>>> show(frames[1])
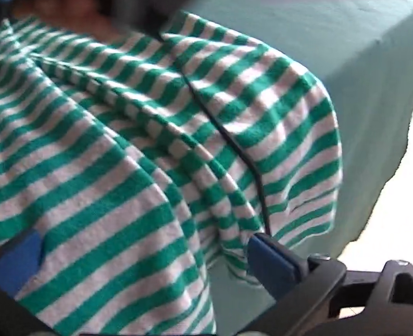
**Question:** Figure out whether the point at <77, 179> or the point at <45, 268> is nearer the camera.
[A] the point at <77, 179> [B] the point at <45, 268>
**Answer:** [B] the point at <45, 268>

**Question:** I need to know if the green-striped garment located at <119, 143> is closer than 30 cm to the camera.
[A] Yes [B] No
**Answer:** [A] Yes

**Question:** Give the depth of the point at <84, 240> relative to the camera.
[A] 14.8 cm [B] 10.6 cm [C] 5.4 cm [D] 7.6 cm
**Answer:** [A] 14.8 cm

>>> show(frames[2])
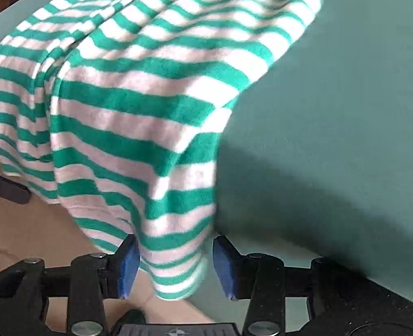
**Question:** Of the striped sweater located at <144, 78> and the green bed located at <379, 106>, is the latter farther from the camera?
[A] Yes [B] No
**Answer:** [B] No

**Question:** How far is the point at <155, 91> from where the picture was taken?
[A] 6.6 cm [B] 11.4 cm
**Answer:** [B] 11.4 cm

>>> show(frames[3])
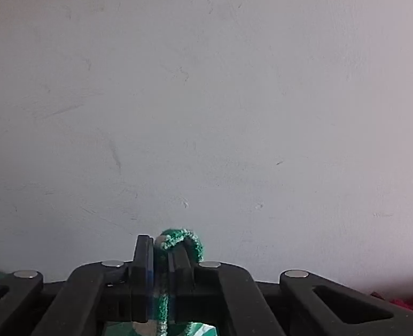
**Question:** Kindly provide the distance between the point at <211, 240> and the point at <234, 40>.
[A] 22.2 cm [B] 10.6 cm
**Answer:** [A] 22.2 cm

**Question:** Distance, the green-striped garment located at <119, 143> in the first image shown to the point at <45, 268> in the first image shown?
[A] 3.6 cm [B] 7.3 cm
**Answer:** [B] 7.3 cm

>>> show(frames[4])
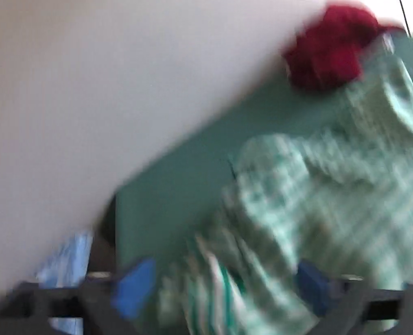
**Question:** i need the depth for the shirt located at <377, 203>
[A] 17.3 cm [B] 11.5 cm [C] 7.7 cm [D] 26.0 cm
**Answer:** [D] 26.0 cm

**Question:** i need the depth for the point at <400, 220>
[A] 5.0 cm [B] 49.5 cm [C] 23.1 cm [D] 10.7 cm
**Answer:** [C] 23.1 cm

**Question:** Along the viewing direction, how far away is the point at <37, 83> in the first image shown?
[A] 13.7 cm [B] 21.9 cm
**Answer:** [B] 21.9 cm

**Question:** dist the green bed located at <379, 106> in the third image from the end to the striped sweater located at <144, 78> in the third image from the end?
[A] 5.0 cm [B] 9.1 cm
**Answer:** [B] 9.1 cm

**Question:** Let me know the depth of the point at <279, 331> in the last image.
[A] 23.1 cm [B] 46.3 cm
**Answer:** [A] 23.1 cm

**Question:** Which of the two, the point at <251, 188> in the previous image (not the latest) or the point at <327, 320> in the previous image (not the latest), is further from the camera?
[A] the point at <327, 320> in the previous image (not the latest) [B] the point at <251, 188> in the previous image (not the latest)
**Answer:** [B] the point at <251, 188> in the previous image (not the latest)

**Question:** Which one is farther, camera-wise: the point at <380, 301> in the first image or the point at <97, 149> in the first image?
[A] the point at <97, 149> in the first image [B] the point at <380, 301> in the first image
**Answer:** [A] the point at <97, 149> in the first image

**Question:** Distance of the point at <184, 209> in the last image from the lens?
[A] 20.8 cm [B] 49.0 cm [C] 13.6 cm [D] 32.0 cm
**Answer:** [B] 49.0 cm

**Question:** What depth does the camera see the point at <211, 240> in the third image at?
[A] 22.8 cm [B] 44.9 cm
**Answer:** [B] 44.9 cm

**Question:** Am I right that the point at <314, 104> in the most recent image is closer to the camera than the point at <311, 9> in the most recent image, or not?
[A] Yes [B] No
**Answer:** [A] Yes

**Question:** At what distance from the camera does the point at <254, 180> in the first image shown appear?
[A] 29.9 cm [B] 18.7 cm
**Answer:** [B] 18.7 cm

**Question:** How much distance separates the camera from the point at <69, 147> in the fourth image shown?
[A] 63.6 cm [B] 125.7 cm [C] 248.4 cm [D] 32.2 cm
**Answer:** [A] 63.6 cm

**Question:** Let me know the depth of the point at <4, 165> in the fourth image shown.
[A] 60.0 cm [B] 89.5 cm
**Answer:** [A] 60.0 cm

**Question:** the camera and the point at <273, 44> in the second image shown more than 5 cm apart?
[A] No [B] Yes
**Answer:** [B] Yes

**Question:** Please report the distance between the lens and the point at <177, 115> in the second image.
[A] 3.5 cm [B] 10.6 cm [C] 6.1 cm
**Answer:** [B] 10.6 cm

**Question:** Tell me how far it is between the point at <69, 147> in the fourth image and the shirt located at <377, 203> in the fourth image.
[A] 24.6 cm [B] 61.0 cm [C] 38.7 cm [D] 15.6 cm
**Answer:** [B] 61.0 cm

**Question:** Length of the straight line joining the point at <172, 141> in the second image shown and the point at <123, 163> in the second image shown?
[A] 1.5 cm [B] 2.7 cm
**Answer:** [B] 2.7 cm

